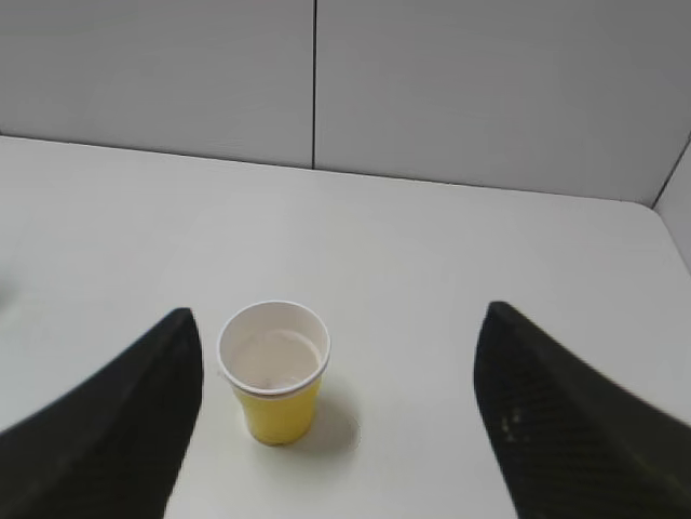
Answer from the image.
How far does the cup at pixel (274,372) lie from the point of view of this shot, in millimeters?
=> approx. 387 mm
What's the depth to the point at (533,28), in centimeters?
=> approx. 47.0 cm
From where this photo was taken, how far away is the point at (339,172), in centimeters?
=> approx. 60.0 cm
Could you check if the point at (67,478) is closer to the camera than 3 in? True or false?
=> true
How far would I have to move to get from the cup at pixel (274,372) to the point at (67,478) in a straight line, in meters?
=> approx. 0.333 m
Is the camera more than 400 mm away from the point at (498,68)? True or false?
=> true
